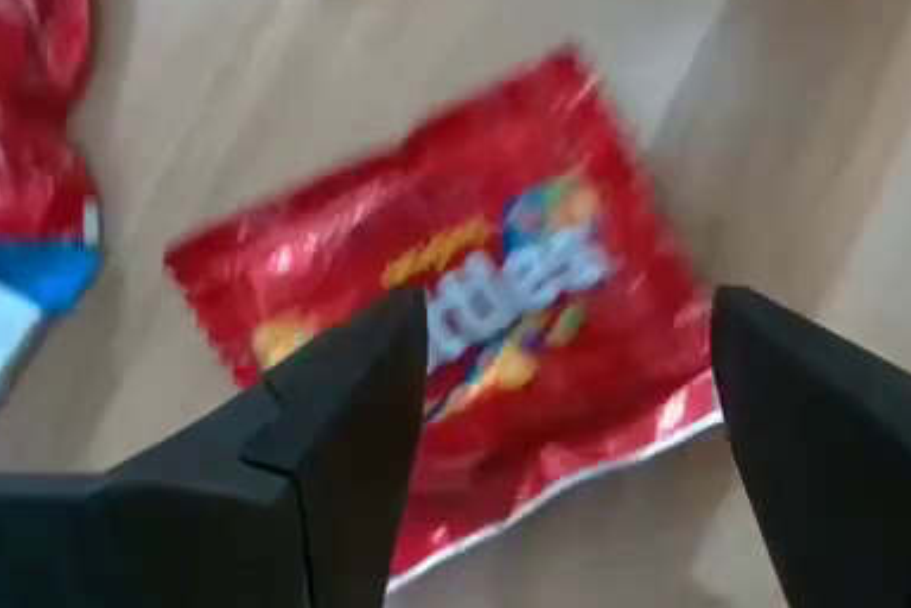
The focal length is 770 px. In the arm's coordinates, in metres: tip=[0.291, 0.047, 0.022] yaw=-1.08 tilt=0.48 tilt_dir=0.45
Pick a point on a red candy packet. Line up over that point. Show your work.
Red candy packet: at (454, 317)
Going straight down, the gripper lands at: (563, 320)
Gap right in the picture ~ -0.019 m
Gap up in the picture ~ 0.001 m
Picture right, in the arm's axes = (cos(yaw), sin(yaw)) = (cos(-1.08), sin(-1.08)) = (0.471, -0.882)
Picture up, in the arm's axes = (-sin(yaw), cos(yaw)) = (0.882, 0.471)
Move = gap right * picture right + gap up * picture up = -0.019 * (0.471, -0.882) + 0.001 * (0.882, 0.471) = (-0.008, 0.017) m
New position = tip + move = (0.291, 0.047) + (-0.008, 0.017) = (0.283, 0.064) m
Length of the move = sqrt((-0.008)**2 + 0.017**2) = 0.019 m
Lined up already (within 0.02 m)? 0.019 < 0.02, so yes
